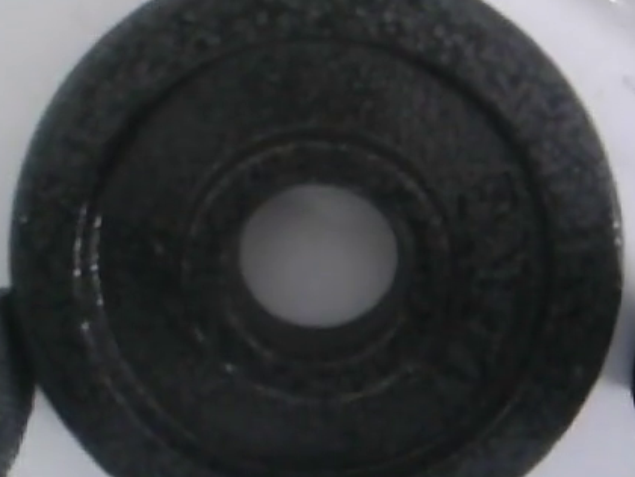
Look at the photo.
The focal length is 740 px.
Distance of the black plate near (315,68) from the gripper fingertips? [cm] Just the number. Answer: 4.9
